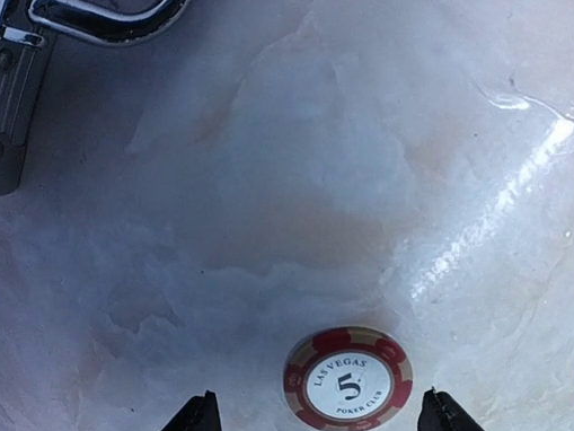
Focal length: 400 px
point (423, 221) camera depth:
4.1 inches.
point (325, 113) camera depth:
3.9 inches.
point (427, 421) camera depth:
3.3 inches.
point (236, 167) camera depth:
4.1 inches.
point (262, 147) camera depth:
4.0 inches.
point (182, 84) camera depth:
3.9 inches.
